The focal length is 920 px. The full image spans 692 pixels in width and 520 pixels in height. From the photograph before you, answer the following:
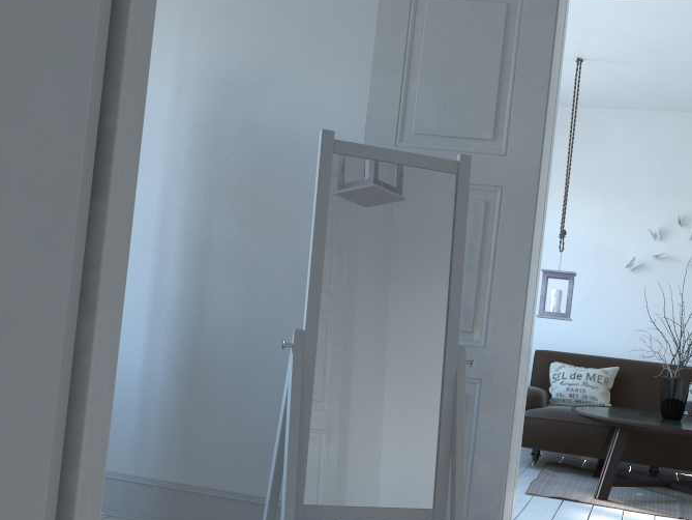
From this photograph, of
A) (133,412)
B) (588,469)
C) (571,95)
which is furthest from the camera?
(571,95)

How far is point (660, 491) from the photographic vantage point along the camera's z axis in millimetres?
5890

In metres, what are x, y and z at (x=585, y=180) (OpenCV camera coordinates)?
(1.93, -0.64, 7.31)

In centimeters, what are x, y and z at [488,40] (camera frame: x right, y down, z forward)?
(53, -81, 345)

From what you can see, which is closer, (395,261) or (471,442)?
(395,261)

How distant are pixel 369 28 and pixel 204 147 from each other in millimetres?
847

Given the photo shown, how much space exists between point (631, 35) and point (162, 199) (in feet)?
10.4

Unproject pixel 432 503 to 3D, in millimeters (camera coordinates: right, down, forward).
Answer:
(262, 737, 2728)

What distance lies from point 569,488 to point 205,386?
9.19 ft

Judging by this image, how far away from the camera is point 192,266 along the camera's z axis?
12.8 feet

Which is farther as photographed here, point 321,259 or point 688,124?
point 688,124

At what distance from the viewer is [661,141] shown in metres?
7.15

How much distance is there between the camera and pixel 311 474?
2.63 meters

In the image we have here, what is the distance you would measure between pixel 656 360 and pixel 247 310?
431 cm

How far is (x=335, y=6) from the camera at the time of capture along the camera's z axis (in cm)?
380

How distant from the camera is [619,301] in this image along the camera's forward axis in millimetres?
7137

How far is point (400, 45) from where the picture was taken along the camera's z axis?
3.50 metres

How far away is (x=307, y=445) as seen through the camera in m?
2.63

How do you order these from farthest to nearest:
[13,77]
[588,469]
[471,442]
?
[588,469] → [471,442] → [13,77]

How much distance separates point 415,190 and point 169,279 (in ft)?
4.88

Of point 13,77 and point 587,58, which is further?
point 587,58

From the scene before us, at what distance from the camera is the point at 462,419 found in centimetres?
275

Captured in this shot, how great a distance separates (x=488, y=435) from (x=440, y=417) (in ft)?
2.09
